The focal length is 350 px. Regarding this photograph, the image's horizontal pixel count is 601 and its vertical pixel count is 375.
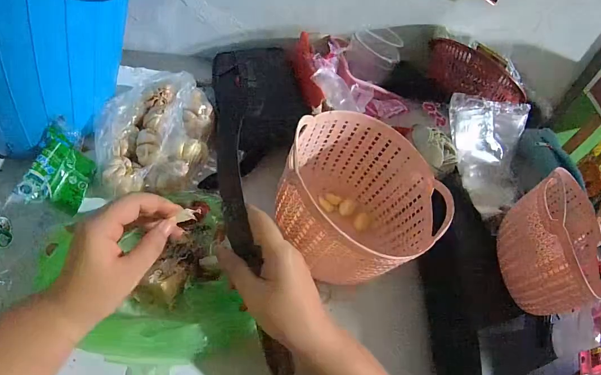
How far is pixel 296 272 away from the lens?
0.29m

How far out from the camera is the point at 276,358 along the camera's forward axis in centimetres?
30.6

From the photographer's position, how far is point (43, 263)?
0.27 metres

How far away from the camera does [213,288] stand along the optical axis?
13.30 inches

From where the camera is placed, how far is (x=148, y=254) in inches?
9.93

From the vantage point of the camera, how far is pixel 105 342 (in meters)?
0.26

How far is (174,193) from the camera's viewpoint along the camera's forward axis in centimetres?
36.5

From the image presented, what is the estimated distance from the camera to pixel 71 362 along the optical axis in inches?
9.80

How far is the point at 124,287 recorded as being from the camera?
0.773 feet
